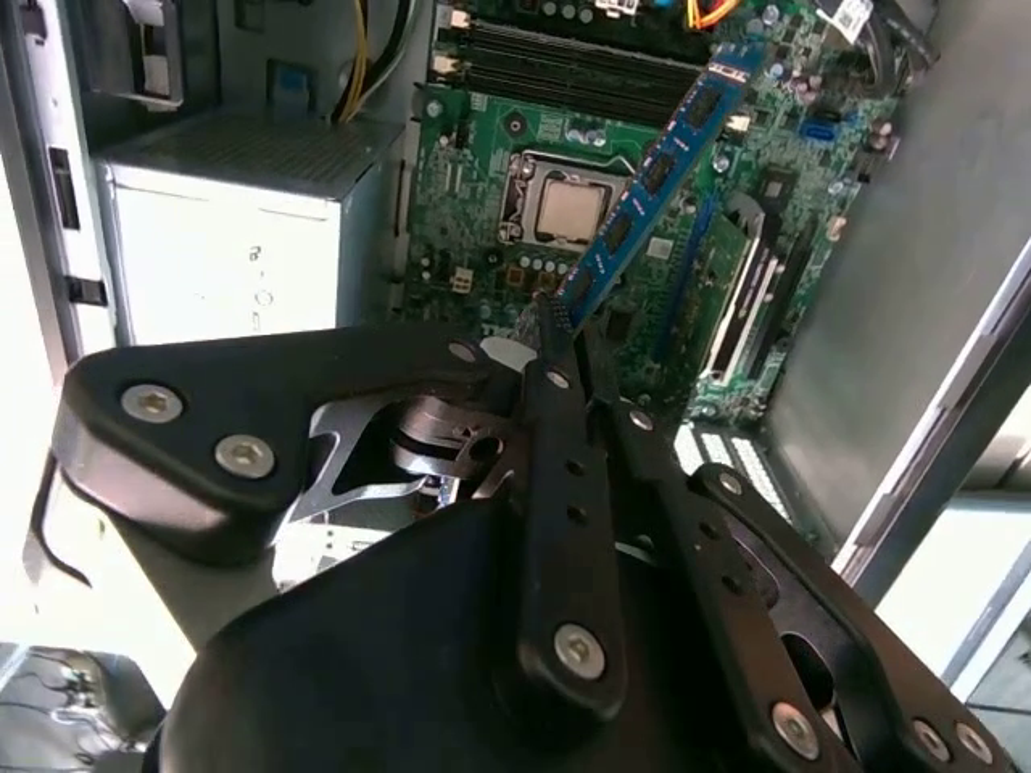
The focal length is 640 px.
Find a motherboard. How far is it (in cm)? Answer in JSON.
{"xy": [545, 97], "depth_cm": 32.6}
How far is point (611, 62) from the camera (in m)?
0.312
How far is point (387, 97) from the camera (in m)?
0.338
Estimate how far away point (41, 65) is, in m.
0.186
